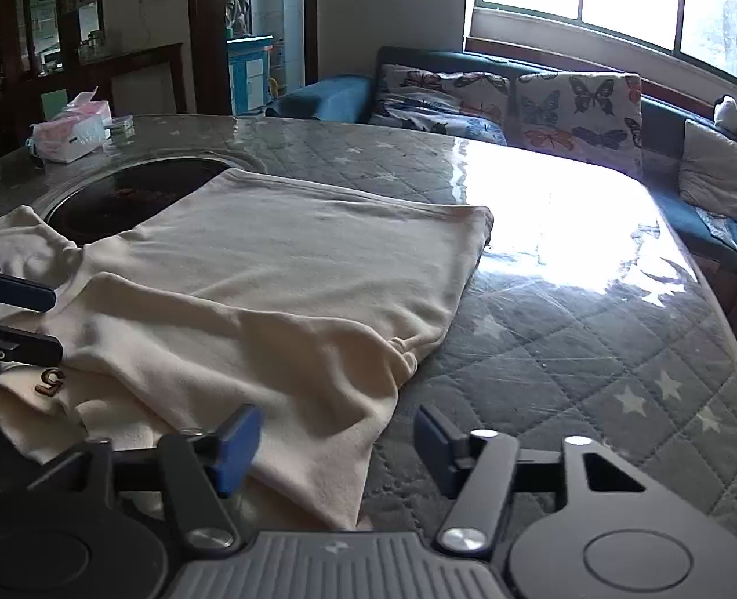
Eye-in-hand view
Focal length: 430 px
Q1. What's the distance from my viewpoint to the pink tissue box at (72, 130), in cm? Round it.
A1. I'd estimate 52cm.

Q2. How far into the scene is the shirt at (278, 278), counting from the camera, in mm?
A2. I'd say 287mm.

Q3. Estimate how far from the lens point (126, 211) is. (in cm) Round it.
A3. The depth is 40cm.

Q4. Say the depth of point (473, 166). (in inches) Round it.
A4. Roughly 20in from the viewpoint.

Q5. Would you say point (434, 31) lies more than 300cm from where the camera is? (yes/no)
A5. No.

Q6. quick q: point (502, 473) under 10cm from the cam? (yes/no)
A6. Yes.

